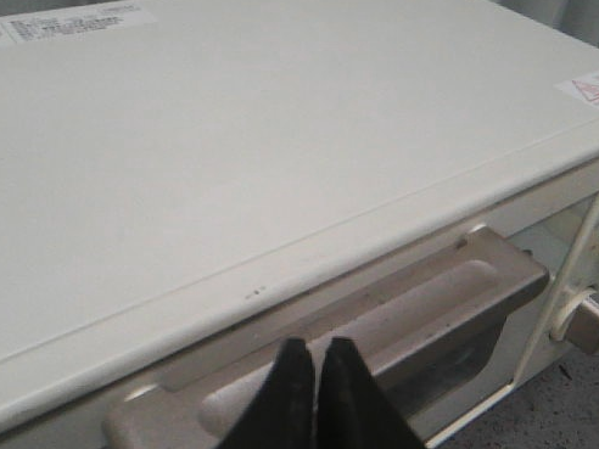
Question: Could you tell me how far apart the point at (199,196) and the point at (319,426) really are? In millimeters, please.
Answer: About 95 millimetres

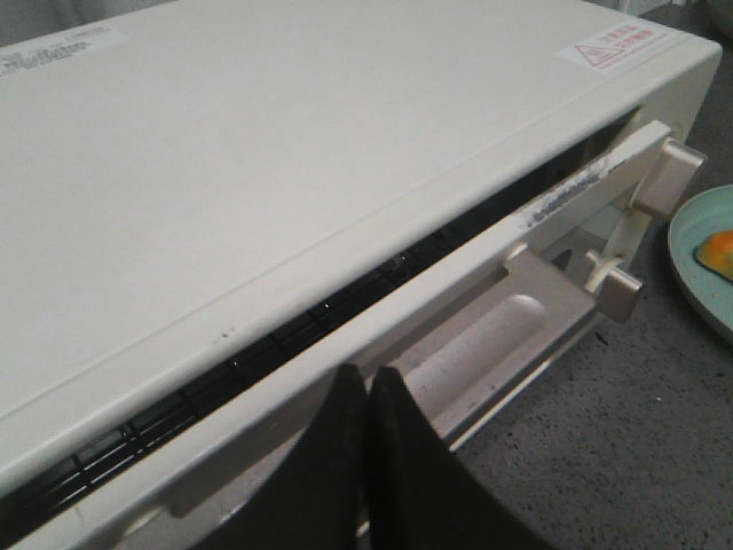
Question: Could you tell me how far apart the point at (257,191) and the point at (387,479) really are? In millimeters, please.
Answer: About 105 millimetres

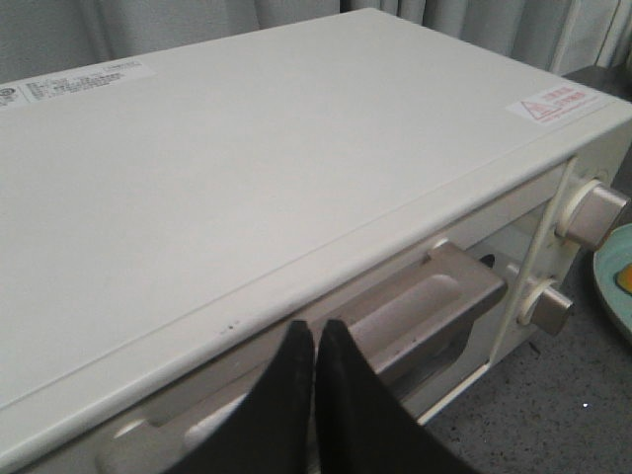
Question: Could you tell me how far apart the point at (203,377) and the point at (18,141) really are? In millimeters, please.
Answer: About 136 millimetres

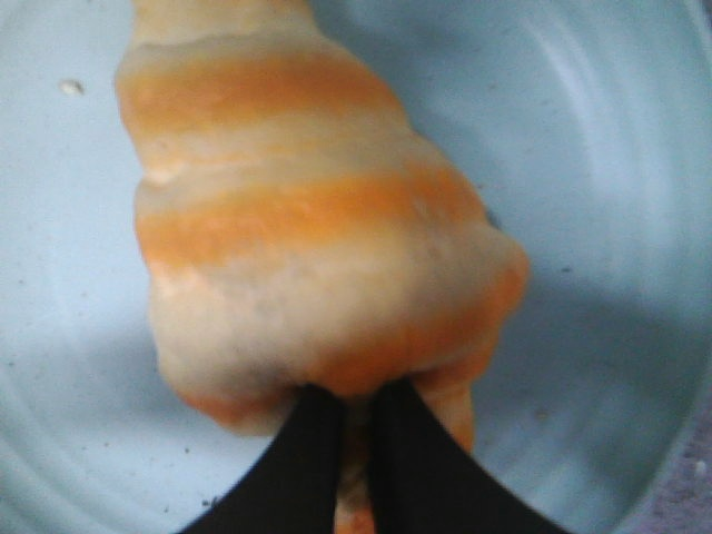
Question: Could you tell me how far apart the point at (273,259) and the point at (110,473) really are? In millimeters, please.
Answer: About 82 millimetres

